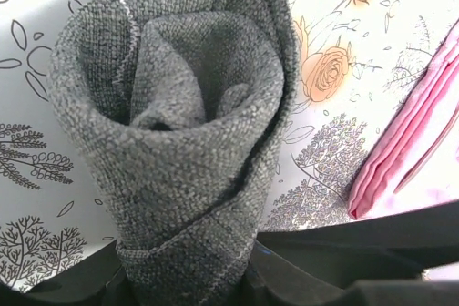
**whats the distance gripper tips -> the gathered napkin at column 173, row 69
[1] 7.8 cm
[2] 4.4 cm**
[1] 7.8 cm

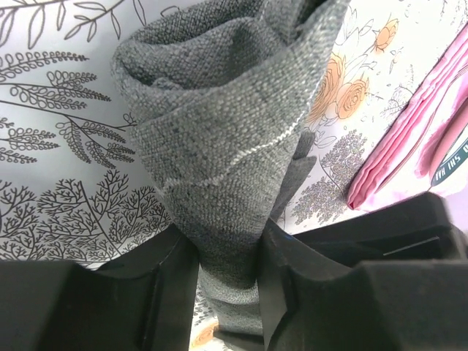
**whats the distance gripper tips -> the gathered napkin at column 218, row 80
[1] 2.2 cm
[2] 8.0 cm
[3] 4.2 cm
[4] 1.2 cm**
[2] 8.0 cm

